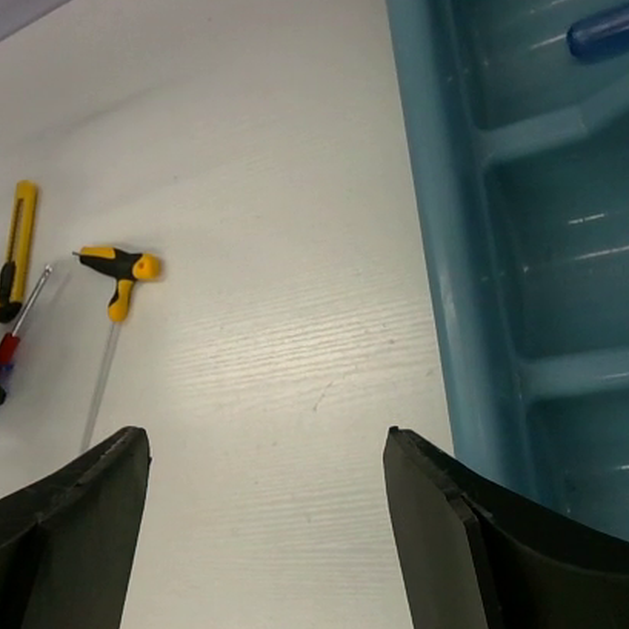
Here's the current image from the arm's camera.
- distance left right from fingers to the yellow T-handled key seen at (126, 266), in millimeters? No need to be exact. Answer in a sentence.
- The left-right offset of the yellow T-handled key seen at (126, 266) with respect to the end effector is 105 millimeters left.
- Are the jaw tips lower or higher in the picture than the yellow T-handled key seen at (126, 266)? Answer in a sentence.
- In the picture, the jaw tips appear lower than the yellow T-handled key seen at (126, 266).
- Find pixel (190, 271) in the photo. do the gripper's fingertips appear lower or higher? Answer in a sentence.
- The gripper's fingertips are lower in the photo.
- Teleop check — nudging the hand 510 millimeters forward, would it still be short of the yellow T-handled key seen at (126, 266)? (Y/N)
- N
